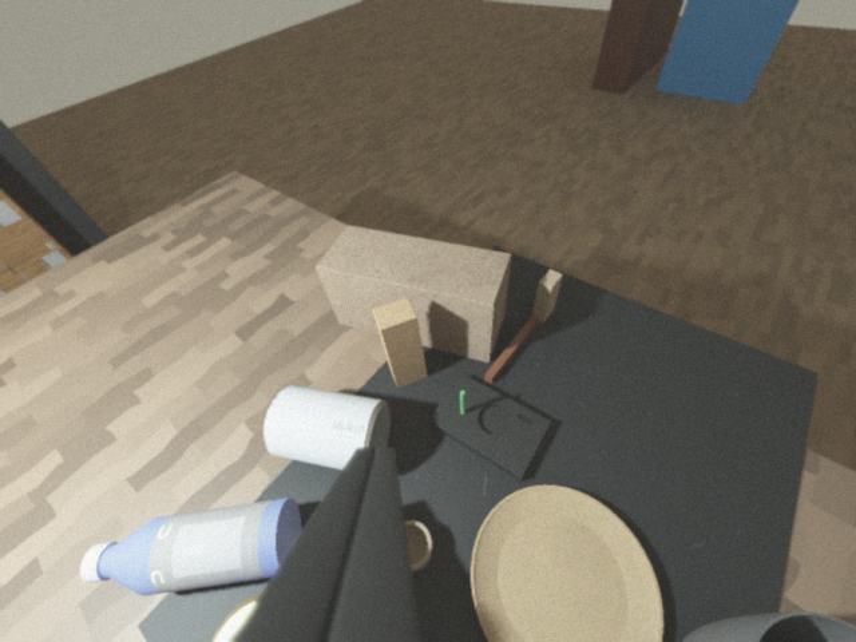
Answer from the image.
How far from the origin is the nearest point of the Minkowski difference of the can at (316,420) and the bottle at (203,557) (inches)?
1.4
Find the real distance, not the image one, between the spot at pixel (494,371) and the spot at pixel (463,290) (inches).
4.4
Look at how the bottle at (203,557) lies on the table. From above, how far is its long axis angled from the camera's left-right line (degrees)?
7
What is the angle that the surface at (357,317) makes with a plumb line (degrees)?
0
